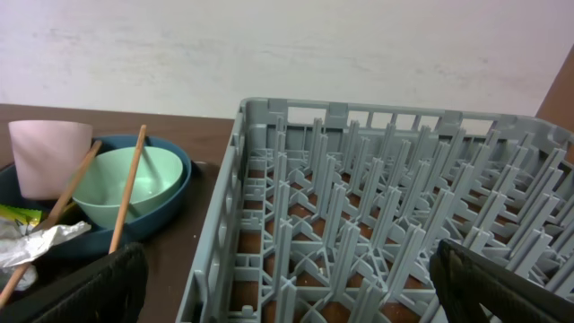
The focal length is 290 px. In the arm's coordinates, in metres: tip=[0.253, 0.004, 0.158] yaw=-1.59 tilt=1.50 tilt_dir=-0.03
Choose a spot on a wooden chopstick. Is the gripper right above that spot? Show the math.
Wooden chopstick: at (21, 269)
Spot straight below the gripper: below the picture
Error right in the picture ≈ -0.187 m
Error up in the picture ≈ 0.079 m
Picture right, in the arm's axes = (cos(yaw), sin(yaw)) = (cos(-1.59), sin(-1.59)) = (-0.019, -1.000)
Picture up, in the arm's axes = (-sin(yaw), cos(yaw)) = (1.000, -0.019)
Move = error right · picture right + error up · picture up = -0.187 · (-0.019, -1.000) + 0.079 · (1.000, -0.019) = (0.083, 0.185) m
Goal = tip + move = (0.253, 0.004) + (0.083, 0.185) = (0.336, 0.189) m
Length of the move = √(0.083² + 0.185²) = 0.203 m
Lined up (within 0.02 m)? 0.203 ≥ 0.02, so no
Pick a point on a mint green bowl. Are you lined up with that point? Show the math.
Mint green bowl: at (99, 192)
Spot straight below the gripper: below the picture
Error right in the picture ≈ -0.216 m
Error up in the picture ≈ 0.219 m
Picture right, in the arm's axes = (cos(yaw), sin(yaw)) = (cos(-1.59), sin(-1.59)) = (-0.019, -1.000)
Picture up, in the arm's axes = (-sin(yaw), cos(yaw)) = (1.000, -0.019)
Move = error right · picture right + error up · picture up = -0.216 · (-0.019, -1.000) + 0.219 · (1.000, -0.019) = (0.223, 0.212) m
Goal = tip + move = (0.253, 0.004) + (0.223, 0.212) = (0.476, 0.216) m
Length of the move = √(0.223² + 0.212²) = 0.308 m
Lined up (within 0.02 m)? 0.308 ≥ 0.02, so no
